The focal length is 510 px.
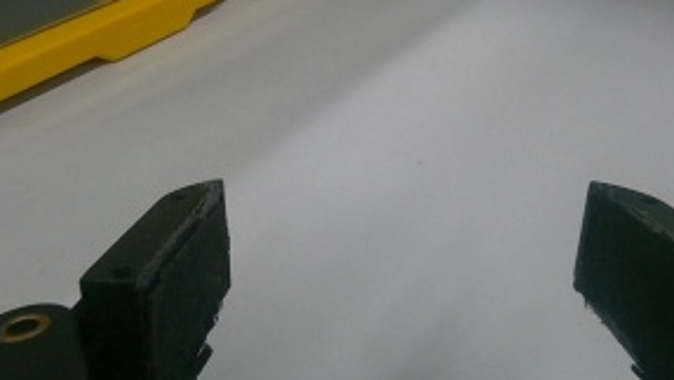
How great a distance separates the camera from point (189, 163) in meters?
0.24

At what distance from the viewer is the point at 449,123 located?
263 millimetres

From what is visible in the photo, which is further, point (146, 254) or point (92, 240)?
point (92, 240)

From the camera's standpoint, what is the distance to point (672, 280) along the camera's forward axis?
75 mm

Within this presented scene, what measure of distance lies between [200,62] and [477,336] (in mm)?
208

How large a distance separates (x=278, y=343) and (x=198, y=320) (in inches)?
4.29

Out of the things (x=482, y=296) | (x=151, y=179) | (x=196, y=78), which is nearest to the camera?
(x=482, y=296)

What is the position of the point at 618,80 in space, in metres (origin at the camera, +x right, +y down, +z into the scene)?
(0.165, -0.064, 0.289)

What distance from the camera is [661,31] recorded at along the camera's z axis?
325mm

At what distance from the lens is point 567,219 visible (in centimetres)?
22.5

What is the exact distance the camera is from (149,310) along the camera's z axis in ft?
0.22

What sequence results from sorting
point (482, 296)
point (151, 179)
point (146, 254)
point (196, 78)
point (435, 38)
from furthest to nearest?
point (435, 38)
point (196, 78)
point (151, 179)
point (482, 296)
point (146, 254)

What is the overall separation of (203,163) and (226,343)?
91mm

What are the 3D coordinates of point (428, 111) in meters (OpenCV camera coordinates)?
(0.049, -0.042, 0.268)

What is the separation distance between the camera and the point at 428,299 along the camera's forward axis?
19.9 cm

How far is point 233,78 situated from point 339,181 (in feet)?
0.31

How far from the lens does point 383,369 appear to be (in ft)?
0.59

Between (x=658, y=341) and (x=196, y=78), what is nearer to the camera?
(x=658, y=341)

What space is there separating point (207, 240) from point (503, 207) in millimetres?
171

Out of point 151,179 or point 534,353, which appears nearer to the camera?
point 534,353

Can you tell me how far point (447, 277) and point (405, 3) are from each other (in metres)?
0.21

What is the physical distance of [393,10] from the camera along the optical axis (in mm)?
330

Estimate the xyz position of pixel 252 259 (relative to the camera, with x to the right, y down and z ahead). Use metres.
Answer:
(-0.034, 0.028, 0.209)
